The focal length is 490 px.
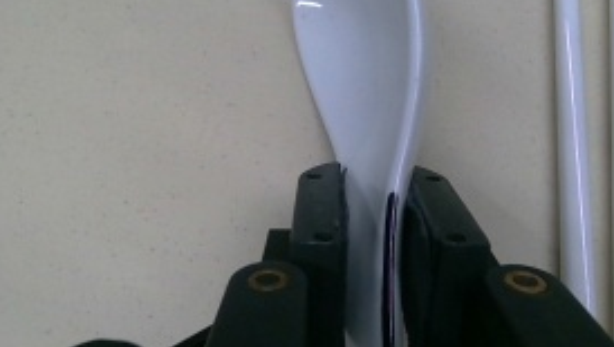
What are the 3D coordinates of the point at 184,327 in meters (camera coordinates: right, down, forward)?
(-0.040, 0.051, 0.159)

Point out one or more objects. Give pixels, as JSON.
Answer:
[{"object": "white spoon", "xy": [361, 43]}]

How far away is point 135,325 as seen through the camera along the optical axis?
0.16 m

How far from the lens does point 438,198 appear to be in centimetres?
10.4

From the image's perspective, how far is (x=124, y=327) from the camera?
0.524ft

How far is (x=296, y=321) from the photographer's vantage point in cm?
6.6

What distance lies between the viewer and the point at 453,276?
0.08 meters

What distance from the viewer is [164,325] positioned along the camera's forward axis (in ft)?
0.52

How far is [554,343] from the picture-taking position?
0.06 m

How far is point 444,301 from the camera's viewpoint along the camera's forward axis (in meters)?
0.08
